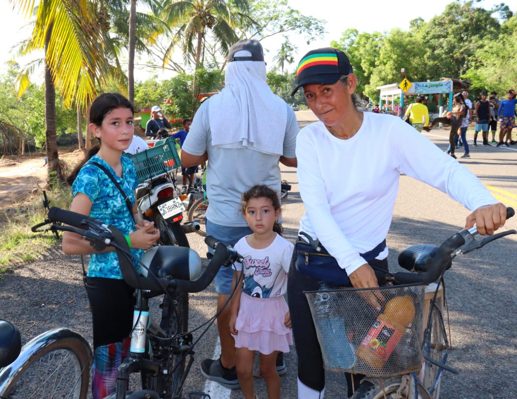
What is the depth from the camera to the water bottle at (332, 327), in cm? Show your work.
Opposite edges: (323, 284), (344, 369)
Physical span parallel to the image plane ≈ 35.0 cm
Span in pixels = √((344 - 323)² + (369 - 284)²) = 88 px
Focal length ≈ 460 px
Depth = focal length · physical span / span in pixels = 460 · 35.0 / 88 = 183.0 cm
